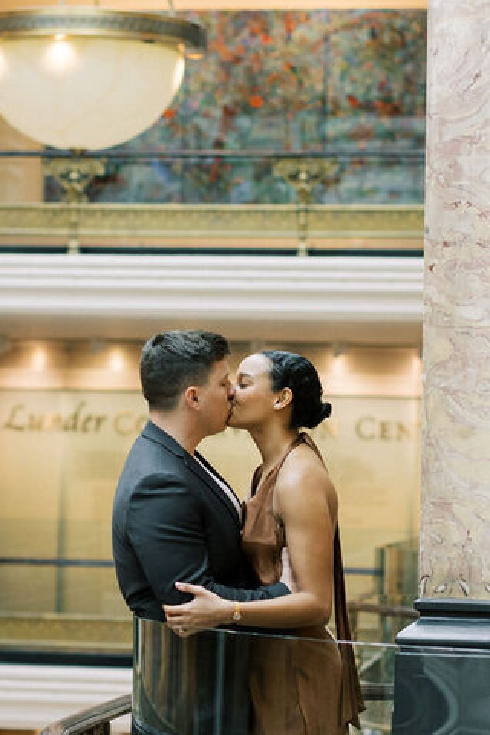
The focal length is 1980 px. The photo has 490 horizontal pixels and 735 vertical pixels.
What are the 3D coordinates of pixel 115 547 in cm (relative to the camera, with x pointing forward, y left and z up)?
(477, 31, -43)

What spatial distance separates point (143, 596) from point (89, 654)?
1050 cm

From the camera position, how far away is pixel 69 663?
49.5ft

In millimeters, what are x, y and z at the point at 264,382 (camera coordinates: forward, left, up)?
(4790, -45, -35)

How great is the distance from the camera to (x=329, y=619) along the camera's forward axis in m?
4.68

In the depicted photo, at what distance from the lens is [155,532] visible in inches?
182

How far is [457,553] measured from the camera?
4.84m

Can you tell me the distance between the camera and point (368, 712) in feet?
18.3

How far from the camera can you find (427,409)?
4.87 meters

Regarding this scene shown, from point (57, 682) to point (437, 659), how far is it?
34.7 ft

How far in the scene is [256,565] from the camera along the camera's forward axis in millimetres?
4840

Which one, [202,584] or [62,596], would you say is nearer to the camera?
[202,584]

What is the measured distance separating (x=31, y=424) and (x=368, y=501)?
10.1 ft

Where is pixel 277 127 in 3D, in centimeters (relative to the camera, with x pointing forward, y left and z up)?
(1801, -30, 218)

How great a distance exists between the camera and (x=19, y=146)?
52.2ft

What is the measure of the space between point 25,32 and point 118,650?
6078 millimetres

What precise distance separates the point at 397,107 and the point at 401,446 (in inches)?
121

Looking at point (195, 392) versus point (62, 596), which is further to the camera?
point (62, 596)

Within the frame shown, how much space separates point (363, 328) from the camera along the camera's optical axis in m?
16.3

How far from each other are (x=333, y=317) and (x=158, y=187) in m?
1.88
